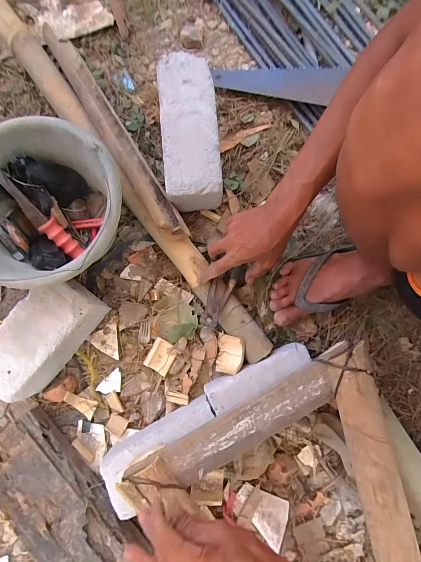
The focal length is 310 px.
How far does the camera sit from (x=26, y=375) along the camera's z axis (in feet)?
1.592

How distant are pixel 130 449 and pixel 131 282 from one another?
29.4cm

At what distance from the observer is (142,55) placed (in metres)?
0.654

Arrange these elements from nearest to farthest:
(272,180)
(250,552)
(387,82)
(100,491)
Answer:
(387,82)
(250,552)
(100,491)
(272,180)

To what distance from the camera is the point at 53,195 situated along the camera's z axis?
1.807 feet

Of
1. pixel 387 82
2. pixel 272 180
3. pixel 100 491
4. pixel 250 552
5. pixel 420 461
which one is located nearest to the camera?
pixel 387 82

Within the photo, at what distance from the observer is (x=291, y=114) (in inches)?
24.92

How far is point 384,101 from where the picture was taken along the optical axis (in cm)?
17.0

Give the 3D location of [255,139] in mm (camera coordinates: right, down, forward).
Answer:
(93, -292, 632)

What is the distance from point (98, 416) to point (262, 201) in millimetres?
518

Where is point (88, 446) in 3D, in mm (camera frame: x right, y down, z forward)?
(-218, 297, 555)

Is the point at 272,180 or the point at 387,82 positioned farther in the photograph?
the point at 272,180

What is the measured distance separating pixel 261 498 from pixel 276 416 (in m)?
0.208

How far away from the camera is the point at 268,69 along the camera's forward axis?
0.623 m

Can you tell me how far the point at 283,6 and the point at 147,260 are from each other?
60.7cm

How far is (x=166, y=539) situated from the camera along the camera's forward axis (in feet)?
0.985

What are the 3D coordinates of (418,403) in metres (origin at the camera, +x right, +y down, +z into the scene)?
(0.372, 0.219, 0.553)

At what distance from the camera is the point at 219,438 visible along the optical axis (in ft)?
1.454

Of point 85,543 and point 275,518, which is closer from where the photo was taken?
point 85,543

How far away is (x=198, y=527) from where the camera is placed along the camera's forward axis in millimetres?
317

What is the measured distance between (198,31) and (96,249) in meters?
0.547

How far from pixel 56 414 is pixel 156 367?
0.658ft
